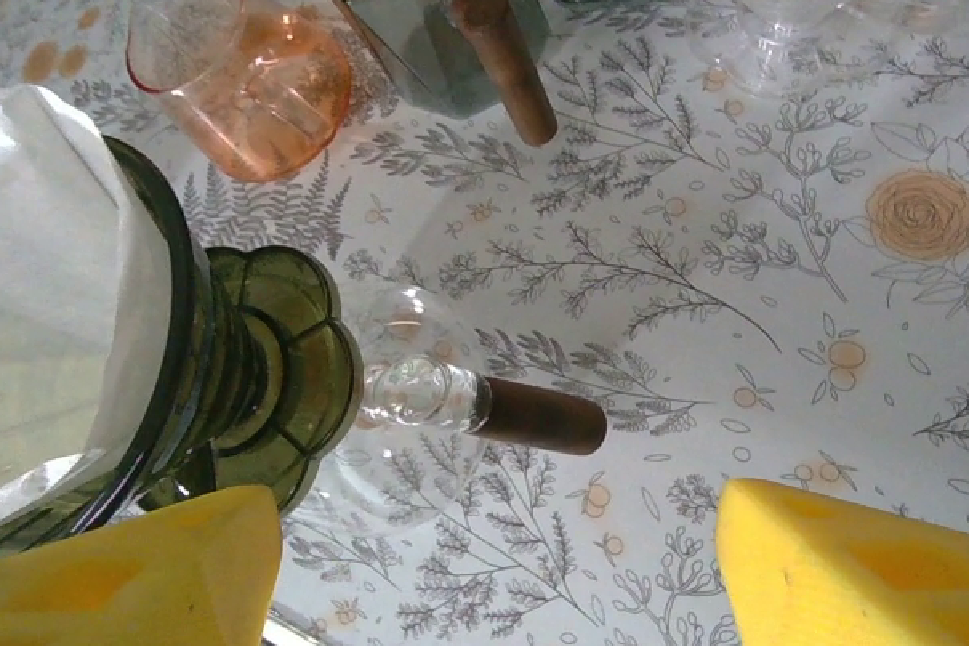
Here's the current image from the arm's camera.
Q: Which border of the image, right or left, is farther from the green dripper @ column 260, row 371?
A: right
Q: Shove the green dripper @ column 260, row 371 away from the filter @ column 45, row 292: does it go left or right in this picture?
A: right
Q: Which side of the gripper, from the camera's view, would a correct description put the filter @ column 45, row 292 on, right or left?
A: left
